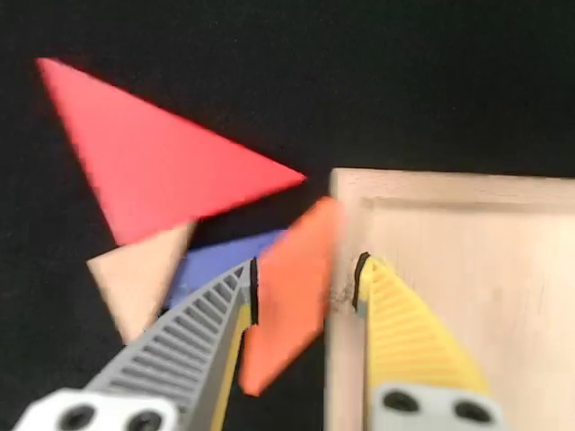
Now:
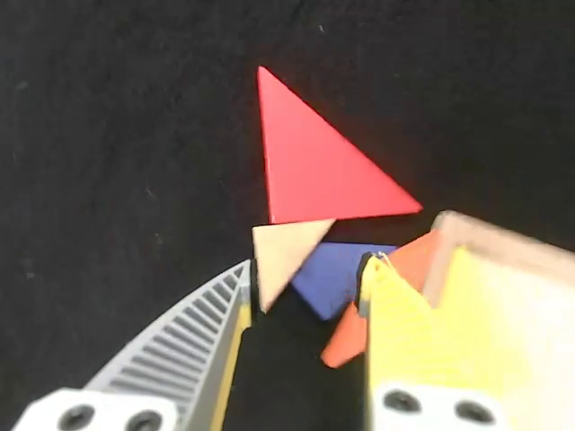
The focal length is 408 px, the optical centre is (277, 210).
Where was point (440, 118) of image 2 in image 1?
[303, 56]
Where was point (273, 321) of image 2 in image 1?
hidden
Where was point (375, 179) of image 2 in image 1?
[235, 156]
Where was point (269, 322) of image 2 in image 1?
hidden
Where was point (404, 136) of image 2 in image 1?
[264, 92]
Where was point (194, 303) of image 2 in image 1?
on the gripper
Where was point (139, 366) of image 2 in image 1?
on the gripper
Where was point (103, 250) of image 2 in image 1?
out of view
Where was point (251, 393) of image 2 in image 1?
out of view
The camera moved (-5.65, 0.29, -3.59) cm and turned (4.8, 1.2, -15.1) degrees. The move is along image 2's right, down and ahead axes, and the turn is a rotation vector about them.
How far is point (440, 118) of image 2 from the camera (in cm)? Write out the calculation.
In image 1: (303, 56)
Lens distortion: small
Without the rotation = (303, 56) rotated by (-4.8, -1.2, 15.1) degrees = (328, 104)
Shift in x = 328 - 440 = -112 px
Pixels from centre = 328 - 277 = 51 px
Depth = (focal length · move right - pixels from centre · move ahead) / shift = (408 · (-5.65) - 51 · (-3.59)) / (-112) = (-2305.2 - (-183.09)) / (-112) = -2122.11 / (-112) = 18.9 cm
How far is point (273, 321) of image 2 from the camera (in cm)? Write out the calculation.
In image 1: hidden, so can't triangulate
Depth by eye ≈ 18.2 cm
